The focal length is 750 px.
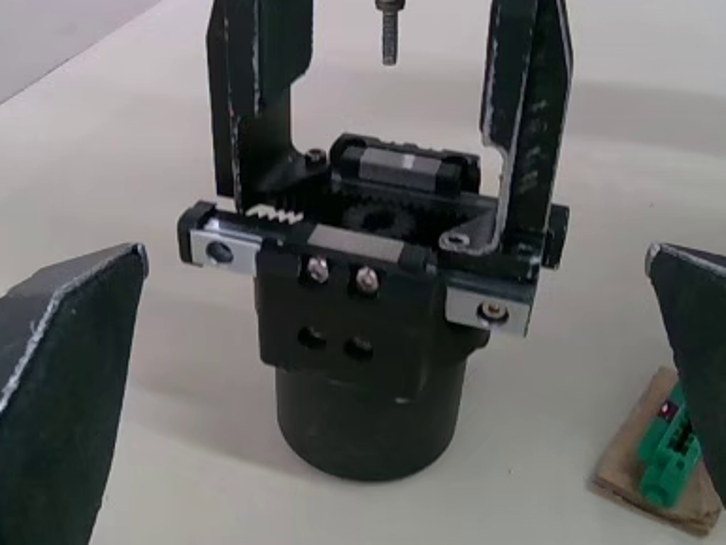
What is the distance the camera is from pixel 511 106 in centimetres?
13.2

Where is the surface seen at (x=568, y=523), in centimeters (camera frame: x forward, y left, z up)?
(17.8, -4.8, -5.9)

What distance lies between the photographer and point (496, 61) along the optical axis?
12.8 centimetres

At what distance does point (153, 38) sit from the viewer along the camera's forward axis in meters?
0.404

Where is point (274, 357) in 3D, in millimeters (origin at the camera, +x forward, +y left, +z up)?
(161, 20, -18)

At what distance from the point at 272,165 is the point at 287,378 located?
51mm

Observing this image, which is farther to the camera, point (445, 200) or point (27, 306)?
point (445, 200)

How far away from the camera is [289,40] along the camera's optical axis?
0.148 m

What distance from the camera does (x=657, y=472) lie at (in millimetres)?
178

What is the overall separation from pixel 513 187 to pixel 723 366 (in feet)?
0.218

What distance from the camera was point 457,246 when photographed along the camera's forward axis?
0.149 metres

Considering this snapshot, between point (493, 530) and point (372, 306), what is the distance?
0.225ft

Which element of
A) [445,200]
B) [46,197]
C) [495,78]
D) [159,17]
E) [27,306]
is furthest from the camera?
[159,17]

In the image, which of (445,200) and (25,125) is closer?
(445,200)

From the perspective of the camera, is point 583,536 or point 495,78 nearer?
point 495,78

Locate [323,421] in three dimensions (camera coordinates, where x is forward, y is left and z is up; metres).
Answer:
(0.176, 0.010, -0.035)

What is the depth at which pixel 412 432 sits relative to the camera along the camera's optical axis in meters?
0.177

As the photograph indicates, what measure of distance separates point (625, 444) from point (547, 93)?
0.342 feet

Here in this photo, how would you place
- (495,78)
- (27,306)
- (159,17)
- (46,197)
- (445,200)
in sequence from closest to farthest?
(27,306) → (495,78) → (445,200) → (46,197) → (159,17)

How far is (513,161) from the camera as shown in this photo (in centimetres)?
13.8

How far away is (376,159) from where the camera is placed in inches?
6.98

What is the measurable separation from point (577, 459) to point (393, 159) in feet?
0.297

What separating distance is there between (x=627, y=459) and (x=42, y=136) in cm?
26.2
